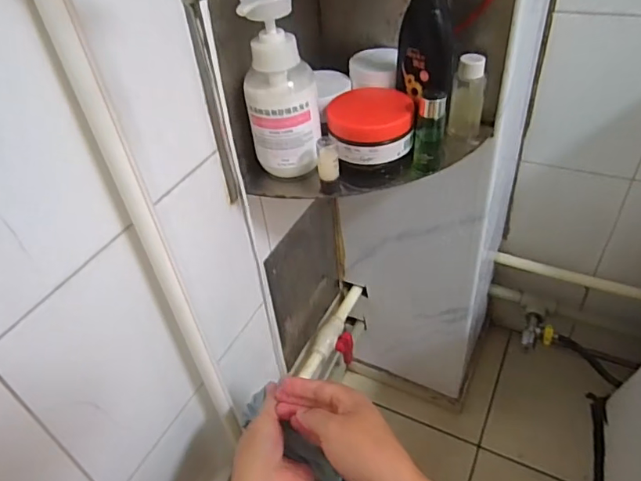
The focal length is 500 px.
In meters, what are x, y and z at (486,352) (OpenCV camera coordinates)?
(0.374, 0.252, 1.135)

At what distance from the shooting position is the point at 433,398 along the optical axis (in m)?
1.064

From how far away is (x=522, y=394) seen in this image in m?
1.067

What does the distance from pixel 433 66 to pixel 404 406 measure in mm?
760

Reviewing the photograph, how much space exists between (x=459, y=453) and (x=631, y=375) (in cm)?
36.9

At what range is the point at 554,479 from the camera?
0.925m

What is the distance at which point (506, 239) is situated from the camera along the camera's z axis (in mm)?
1024

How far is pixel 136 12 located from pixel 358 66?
0.276m

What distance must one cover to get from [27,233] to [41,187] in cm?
3.4

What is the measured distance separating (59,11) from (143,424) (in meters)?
0.412

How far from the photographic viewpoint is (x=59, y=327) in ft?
1.300

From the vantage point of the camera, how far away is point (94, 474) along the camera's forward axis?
0.480 meters

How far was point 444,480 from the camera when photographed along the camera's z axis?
93.8 centimetres

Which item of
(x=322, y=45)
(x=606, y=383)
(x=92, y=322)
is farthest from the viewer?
(x=606, y=383)

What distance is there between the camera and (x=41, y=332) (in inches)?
15.04

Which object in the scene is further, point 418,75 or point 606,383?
point 606,383

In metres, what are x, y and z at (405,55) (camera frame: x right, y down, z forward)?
(0.088, -0.194, 0.525)

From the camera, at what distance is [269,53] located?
480mm

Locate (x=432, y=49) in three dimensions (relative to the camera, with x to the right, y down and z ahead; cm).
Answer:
(11.3, -19.2, 50.5)

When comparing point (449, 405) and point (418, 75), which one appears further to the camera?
point (449, 405)

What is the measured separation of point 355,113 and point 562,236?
0.609 metres

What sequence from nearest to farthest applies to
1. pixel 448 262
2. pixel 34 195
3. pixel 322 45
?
pixel 34 195 → pixel 322 45 → pixel 448 262

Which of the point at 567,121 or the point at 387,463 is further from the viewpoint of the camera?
the point at 567,121
